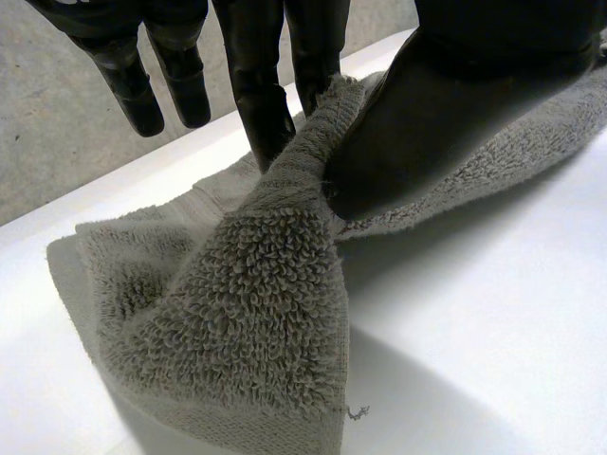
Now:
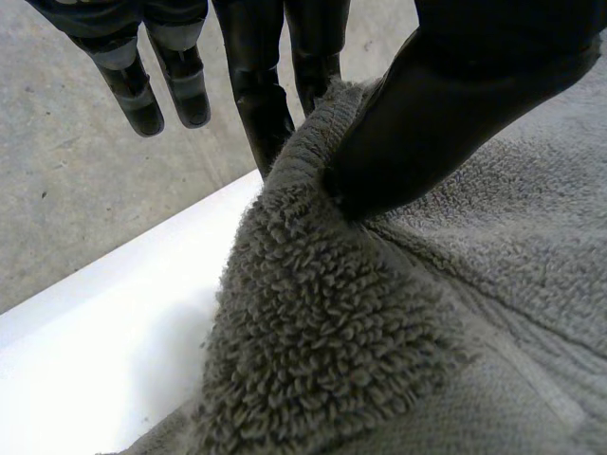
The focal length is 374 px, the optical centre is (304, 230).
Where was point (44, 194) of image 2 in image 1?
[17, 137]
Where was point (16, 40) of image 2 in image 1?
out of view
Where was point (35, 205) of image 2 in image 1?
[10, 146]
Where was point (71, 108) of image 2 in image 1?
[38, 62]
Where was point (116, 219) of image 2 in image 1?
[81, 161]
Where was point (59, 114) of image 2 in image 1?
[27, 67]
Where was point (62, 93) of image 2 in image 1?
[29, 48]
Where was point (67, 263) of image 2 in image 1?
[40, 196]
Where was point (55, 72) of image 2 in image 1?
[22, 28]
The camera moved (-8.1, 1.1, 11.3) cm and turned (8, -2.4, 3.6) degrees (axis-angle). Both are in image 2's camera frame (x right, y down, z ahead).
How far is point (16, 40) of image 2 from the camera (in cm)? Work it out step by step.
Match in image 1: out of view, so can't triangulate
Depth ~ 41.8 cm
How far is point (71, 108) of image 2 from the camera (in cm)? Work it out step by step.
Match in image 1: (38, 62)
Lens distortion: small
Without the rotation = (38, 62) rotated by (-8, 2.4, -3.6) degrees = (65, 140)
Parallax in y = 140 - 108 = 32 px
Pixels from centre = 140 - 230 = -90 px
Depth = (focal length * move down - pixels from centre * move ahead) / parallax = (374 * 1.1 - (-90) * 11.3) / 32 = (411.4 - (-1017)) / 32 = 1428.4 / 32 = 44.6 cm
